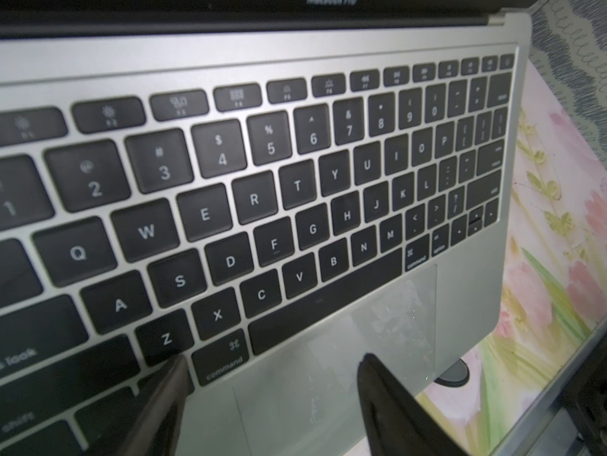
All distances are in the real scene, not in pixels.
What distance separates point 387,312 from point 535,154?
roughly 36.1 cm

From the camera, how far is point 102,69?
Point 102,69 sits about 6.4 cm away.

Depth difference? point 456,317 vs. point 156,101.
Around 12.8 cm, I think.

